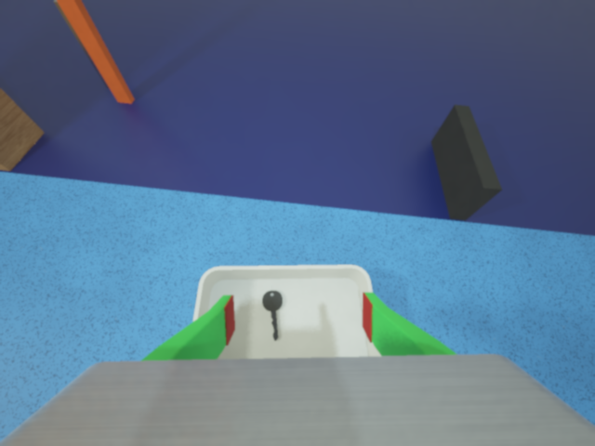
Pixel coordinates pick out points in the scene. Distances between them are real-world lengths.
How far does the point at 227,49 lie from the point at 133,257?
251.3cm

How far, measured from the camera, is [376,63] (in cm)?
224.4

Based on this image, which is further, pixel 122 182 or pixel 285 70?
pixel 285 70

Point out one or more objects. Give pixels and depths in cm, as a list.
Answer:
- key (272, 307): 28.0 cm
- tray (302, 315): 28.0 cm

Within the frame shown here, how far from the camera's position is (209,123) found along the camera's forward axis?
1746mm

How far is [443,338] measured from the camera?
27.8cm

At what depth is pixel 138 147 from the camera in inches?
63.02

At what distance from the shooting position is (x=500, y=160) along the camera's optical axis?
67.17 inches

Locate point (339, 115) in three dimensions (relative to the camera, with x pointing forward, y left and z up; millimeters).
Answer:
(1857, -306, 777)

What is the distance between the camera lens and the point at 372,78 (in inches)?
83.59

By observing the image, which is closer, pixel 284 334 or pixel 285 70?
pixel 284 334

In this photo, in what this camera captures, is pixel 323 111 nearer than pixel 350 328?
No

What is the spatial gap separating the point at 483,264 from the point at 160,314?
39.0cm

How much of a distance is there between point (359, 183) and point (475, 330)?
4.329 feet

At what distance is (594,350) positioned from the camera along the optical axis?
10.99 inches

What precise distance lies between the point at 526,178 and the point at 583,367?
1.839m

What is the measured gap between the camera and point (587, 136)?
188.2 centimetres

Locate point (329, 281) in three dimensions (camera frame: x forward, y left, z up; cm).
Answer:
(30.1, -3.8, -6.8)
